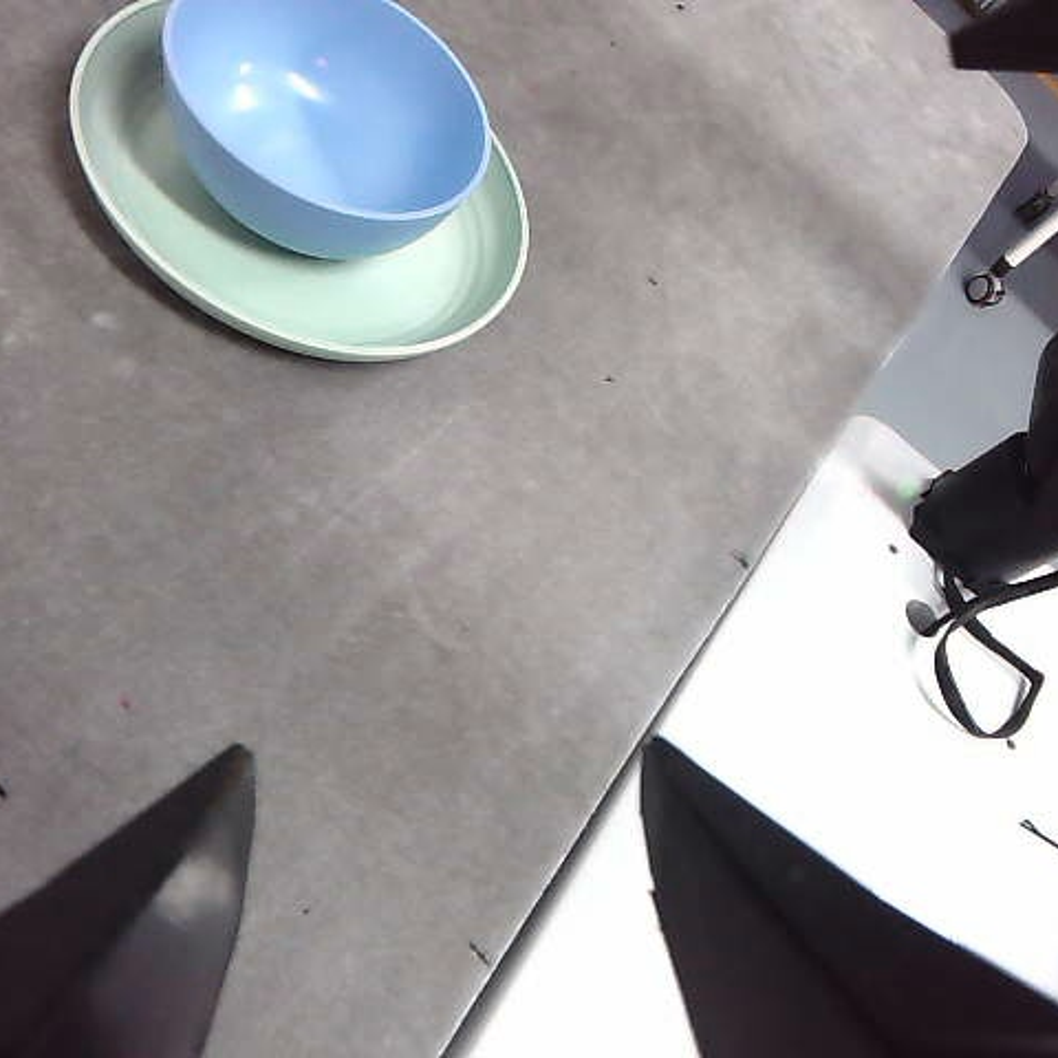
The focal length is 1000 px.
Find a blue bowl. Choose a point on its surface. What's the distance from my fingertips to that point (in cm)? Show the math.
Where the fingertips would meet: pixel (458, 770), depth ≈ 12.3 cm
Blue bowl: pixel (329, 120), depth ≈ 46.4 cm
Forward = object depth - fingertip depth = 46.4 - 12.3 = 34.1 cm
Right of the fingertips ≈ -5.7 cm
Down from the fingertips ≈ -21.9 cm
Straight-line distance = √(forward² + right² + down²) = √(34.1² + (-5.7)² + (-21.9)²) = 40.9 cm
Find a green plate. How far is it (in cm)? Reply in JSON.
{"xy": [417, 298], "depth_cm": 45.0}
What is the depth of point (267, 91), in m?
0.46
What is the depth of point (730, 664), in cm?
43.2
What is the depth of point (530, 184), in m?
0.53
